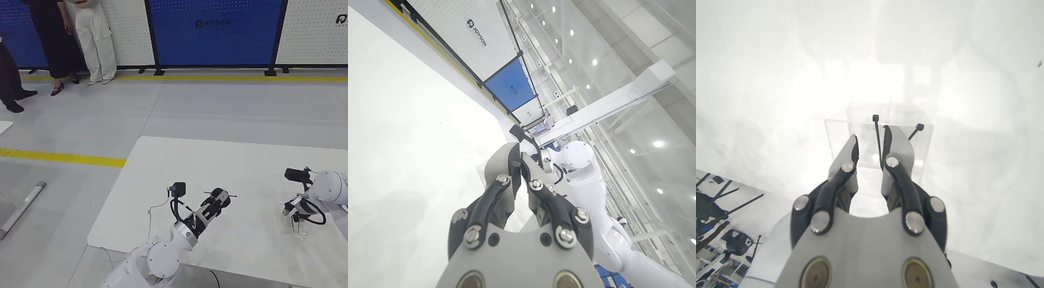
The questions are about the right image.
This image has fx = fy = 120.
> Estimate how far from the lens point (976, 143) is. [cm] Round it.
Approximately 13 centimetres.
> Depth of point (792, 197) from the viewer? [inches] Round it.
It's 11 inches away.
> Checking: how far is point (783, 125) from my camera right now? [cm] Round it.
Maybe 18 centimetres.
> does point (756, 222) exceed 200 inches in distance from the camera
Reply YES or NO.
NO.
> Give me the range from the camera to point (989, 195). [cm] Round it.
Roughly 16 centimetres.
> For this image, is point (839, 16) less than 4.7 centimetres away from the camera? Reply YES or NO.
NO.
